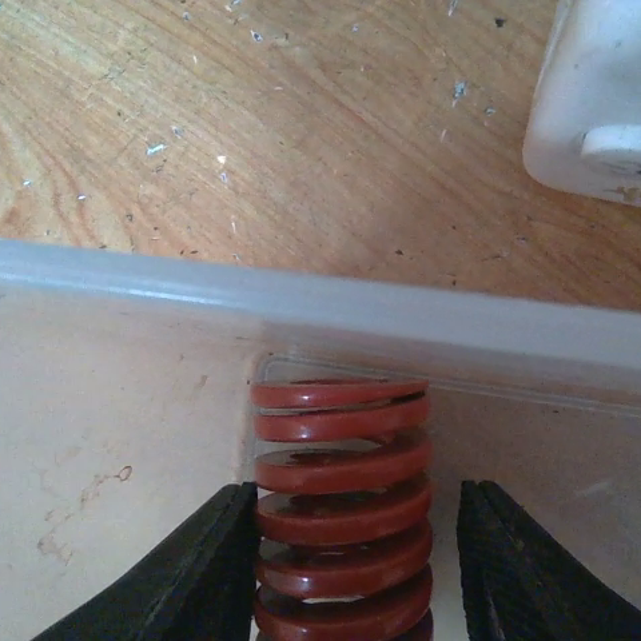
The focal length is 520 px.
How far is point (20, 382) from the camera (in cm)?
12.0
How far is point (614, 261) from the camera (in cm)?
9.8
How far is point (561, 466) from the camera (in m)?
0.097
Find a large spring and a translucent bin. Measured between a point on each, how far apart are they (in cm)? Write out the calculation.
Large spring: pixel (345, 574), depth ~ 7.5 cm
Translucent bin: pixel (83, 377), depth ~ 11.7 cm
Gap in the image plane ~ 6.5 cm
Depth gap = 11.7 - 7.5 = 4.2 cm
Total distance = sqrt(gap in the image plane**2 + depth gap**2) = sqrt(6.5**2 + 4.2**2) = 7.7 cm
